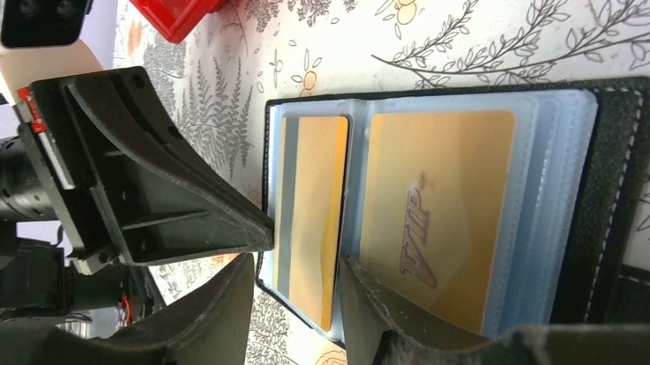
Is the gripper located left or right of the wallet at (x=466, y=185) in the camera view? left
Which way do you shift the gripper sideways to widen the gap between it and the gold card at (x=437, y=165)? left
